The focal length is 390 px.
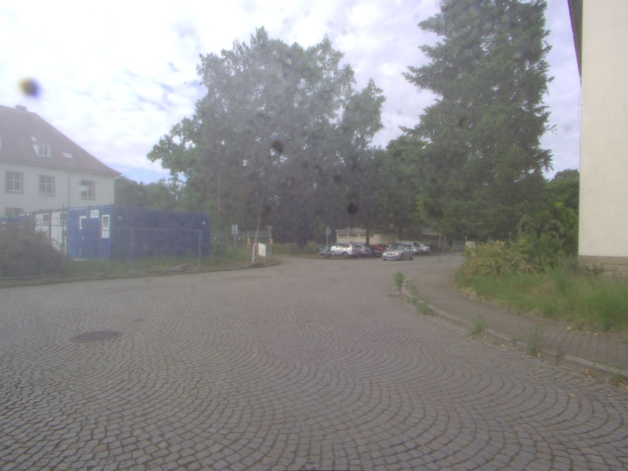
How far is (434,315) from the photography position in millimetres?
8924

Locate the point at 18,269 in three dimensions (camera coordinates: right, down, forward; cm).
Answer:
(-1092, 120, 1442)

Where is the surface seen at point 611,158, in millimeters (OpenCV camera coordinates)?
(10426, -2595, 13357)

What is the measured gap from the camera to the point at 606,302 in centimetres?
652

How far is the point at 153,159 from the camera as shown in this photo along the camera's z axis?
7096 cm

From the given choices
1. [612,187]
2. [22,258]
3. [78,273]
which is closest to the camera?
[612,187]

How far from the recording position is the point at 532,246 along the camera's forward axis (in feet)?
42.0

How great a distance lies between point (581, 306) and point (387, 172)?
1917 inches

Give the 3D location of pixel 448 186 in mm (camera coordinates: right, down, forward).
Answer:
(5514, -1943, 15757)

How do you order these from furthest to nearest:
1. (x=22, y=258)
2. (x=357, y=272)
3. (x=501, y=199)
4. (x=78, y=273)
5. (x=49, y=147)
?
(x=49, y=147), (x=357, y=272), (x=501, y=199), (x=78, y=273), (x=22, y=258)

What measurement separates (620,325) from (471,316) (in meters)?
2.65

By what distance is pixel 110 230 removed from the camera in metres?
19.3

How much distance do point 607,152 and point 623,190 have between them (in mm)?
1374

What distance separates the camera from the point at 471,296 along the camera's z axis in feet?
36.5

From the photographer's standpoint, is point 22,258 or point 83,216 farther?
point 83,216

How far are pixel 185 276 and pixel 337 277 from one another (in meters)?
6.59

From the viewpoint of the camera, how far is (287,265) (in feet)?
81.1

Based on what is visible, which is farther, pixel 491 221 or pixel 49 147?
pixel 49 147

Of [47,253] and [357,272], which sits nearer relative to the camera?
[47,253]

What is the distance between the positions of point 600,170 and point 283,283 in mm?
11983

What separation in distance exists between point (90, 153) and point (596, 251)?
54.1m

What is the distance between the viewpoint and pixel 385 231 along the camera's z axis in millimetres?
68536

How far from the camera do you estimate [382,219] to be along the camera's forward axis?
204 feet
